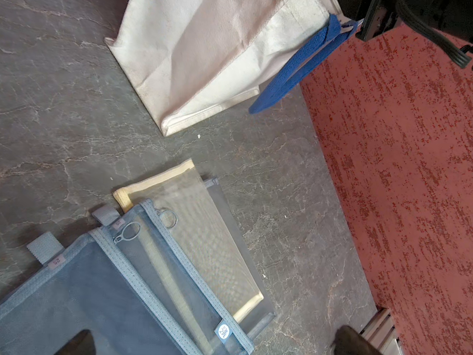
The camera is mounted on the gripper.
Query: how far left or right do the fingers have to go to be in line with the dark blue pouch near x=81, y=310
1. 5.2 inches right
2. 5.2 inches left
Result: 2
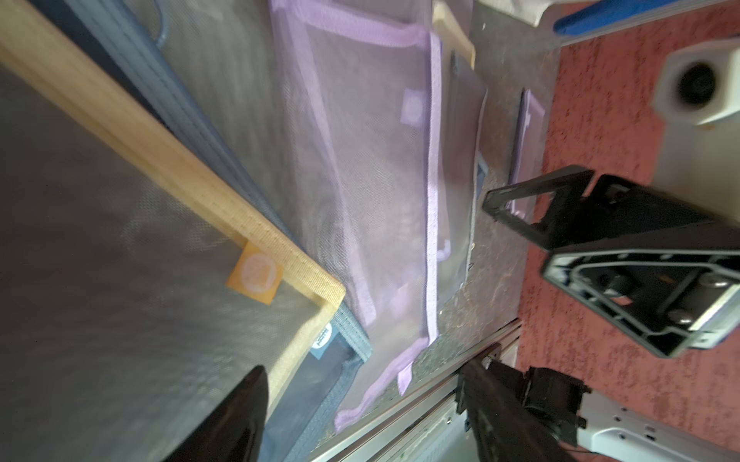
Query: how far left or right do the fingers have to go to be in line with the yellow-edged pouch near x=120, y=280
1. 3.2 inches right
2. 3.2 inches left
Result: 2
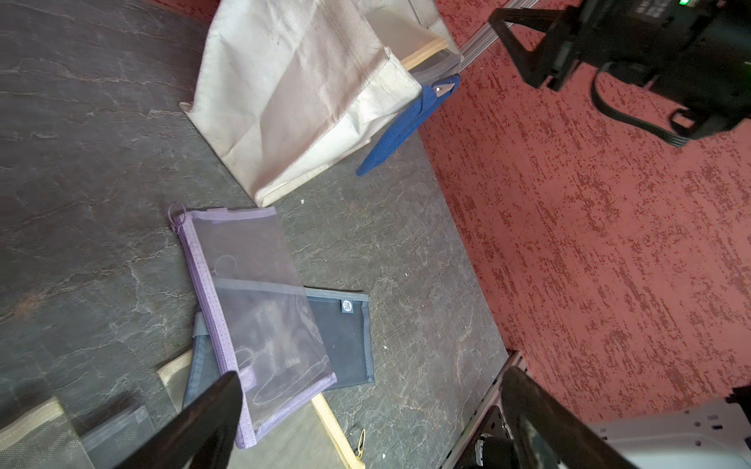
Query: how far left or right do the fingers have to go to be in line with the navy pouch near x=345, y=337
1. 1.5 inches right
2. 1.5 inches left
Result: 2
